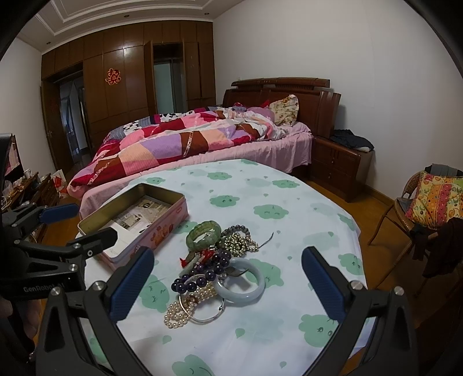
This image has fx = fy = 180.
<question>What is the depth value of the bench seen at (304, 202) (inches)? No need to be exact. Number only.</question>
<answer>14</answer>
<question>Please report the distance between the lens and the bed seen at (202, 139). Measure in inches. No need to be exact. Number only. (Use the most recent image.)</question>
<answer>45</answer>
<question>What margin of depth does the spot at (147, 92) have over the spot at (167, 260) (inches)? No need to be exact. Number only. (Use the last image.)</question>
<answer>94</answer>
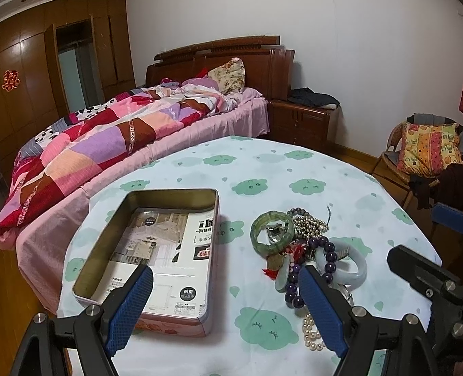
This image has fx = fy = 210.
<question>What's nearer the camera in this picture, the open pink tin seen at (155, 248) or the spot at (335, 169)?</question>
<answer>open pink tin seen at (155, 248)</answer>
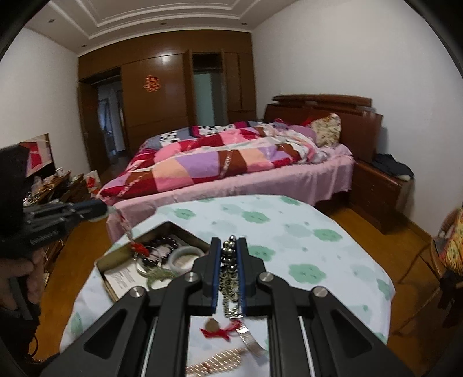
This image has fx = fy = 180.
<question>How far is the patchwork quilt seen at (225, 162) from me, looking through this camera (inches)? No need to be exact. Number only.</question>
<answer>42</answer>
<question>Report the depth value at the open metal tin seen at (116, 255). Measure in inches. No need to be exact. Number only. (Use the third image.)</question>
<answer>12</answer>
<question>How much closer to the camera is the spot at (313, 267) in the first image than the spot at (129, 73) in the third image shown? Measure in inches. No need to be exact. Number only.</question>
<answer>86</answer>
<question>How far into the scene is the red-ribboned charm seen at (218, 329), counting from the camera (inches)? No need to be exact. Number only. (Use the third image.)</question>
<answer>8</answer>
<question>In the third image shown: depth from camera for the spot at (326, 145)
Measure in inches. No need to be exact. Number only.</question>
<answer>56</answer>
